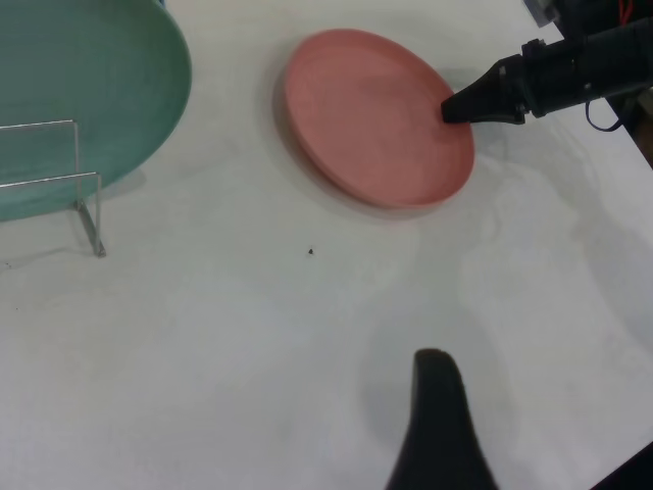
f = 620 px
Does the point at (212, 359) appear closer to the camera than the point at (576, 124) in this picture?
yes
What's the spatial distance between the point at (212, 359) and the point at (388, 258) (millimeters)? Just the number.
179
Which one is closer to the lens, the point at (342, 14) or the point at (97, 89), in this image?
point at (97, 89)
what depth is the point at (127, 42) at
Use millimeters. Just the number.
367
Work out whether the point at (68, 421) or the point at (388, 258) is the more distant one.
point at (388, 258)
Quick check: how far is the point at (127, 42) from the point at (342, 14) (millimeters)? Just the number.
336
